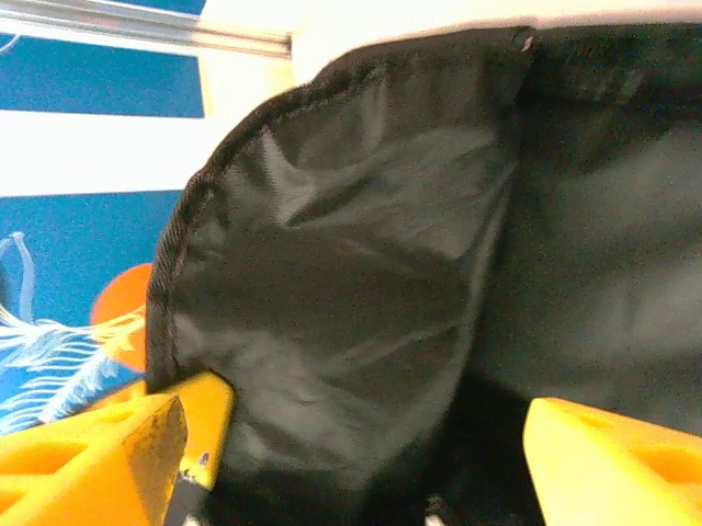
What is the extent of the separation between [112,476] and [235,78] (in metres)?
0.73

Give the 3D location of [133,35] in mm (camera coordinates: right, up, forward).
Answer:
(-308, 326, 613)

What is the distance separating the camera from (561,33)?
0.699ft

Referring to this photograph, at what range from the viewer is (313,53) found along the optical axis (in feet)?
2.06

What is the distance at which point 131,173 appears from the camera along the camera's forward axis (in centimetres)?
61.8

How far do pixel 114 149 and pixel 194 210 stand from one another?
538 mm

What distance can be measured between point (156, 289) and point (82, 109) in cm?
55.7

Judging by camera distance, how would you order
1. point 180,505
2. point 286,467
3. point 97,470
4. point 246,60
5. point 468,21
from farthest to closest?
point 246,60 > point 468,21 > point 286,467 > point 180,505 > point 97,470

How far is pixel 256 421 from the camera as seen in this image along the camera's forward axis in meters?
0.20

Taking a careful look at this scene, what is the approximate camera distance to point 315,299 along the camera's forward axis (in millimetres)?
205

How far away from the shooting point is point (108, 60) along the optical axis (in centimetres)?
60.3

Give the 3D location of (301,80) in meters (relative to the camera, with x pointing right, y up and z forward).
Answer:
(-0.073, 0.285, 0.674)

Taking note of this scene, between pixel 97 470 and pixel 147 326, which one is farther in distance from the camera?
pixel 147 326

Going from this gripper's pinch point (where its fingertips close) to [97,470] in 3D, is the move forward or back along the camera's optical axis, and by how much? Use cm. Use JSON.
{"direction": "back", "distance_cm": 3.0}

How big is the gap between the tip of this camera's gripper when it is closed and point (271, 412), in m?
0.12

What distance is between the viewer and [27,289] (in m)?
0.55

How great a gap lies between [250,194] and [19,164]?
1.797ft

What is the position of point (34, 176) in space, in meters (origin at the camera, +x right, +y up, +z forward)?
(-0.411, 0.111, 0.559)

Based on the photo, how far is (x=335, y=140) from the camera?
183mm

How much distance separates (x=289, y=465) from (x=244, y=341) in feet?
0.23

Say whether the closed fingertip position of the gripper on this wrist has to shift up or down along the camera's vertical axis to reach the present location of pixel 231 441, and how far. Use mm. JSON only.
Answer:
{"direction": "down", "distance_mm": 47}

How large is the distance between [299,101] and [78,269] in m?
0.55

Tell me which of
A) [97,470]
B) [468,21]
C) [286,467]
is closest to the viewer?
[97,470]

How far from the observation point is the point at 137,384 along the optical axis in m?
0.19

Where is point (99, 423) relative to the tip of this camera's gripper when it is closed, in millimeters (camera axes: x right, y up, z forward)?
(-46, 5, -18)

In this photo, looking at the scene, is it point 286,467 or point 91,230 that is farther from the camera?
point 91,230
